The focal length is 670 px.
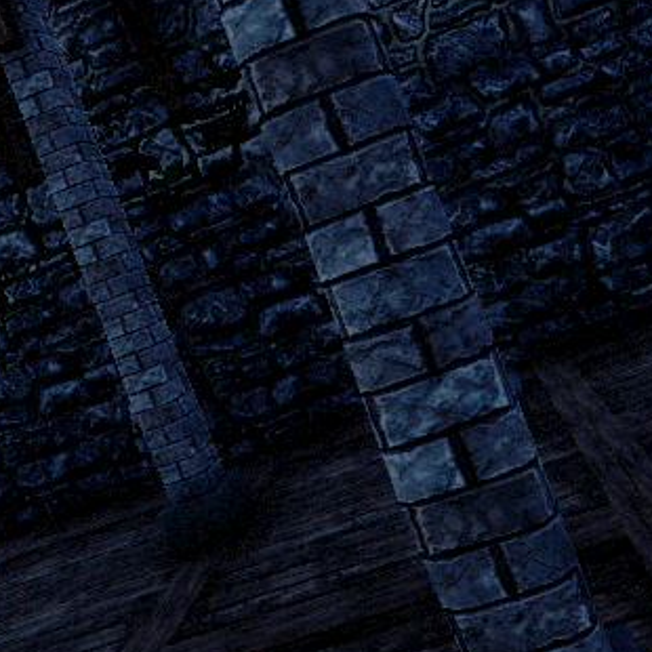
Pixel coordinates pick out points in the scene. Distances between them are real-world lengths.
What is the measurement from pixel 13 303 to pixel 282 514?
4749 mm

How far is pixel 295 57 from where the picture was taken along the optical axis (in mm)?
1645

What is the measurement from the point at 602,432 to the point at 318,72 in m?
3.69

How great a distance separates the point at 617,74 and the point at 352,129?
5897 mm

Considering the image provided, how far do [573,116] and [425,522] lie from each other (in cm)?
581

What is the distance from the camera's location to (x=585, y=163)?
255 inches

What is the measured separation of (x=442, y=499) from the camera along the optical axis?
178 cm

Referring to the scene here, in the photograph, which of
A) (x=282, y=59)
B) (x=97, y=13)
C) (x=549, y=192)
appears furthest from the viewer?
(x=97, y=13)

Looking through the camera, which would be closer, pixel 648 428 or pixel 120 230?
pixel 648 428

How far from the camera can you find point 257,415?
7.47 m

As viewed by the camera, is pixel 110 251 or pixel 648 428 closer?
pixel 648 428

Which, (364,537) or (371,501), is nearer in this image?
(364,537)

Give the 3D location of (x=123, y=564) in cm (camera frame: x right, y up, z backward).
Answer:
(-164, -192, -599)

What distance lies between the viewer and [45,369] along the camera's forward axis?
8381mm

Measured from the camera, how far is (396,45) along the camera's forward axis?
699 centimetres

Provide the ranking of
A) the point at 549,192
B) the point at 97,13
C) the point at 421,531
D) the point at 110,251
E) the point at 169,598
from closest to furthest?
the point at 421,531 < the point at 169,598 < the point at 110,251 < the point at 549,192 < the point at 97,13

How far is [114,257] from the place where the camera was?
5.35m

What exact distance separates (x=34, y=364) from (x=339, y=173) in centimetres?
763

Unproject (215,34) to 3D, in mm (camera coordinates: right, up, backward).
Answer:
(-1241, 3336, -7409)

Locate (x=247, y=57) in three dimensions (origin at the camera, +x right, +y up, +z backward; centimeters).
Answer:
(-20, 69, -168)

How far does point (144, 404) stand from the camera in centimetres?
551

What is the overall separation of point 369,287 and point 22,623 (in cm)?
514

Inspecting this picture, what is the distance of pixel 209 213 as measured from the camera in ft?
24.5
